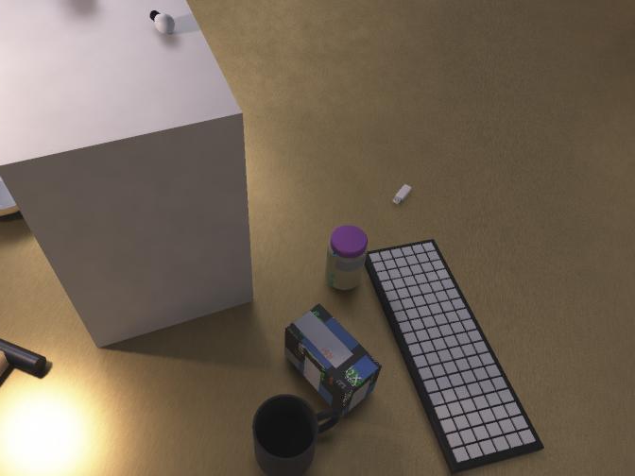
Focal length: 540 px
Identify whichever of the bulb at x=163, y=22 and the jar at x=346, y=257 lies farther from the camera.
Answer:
jar
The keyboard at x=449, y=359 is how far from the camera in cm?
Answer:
78.2
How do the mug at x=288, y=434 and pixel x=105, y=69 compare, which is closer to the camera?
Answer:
pixel x=105, y=69
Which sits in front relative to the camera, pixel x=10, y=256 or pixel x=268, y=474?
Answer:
pixel x=268, y=474
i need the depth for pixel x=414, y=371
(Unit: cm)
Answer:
77.0
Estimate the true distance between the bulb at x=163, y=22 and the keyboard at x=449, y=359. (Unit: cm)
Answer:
58.9
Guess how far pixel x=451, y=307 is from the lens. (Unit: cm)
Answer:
83.8
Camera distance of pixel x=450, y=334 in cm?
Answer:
81.0
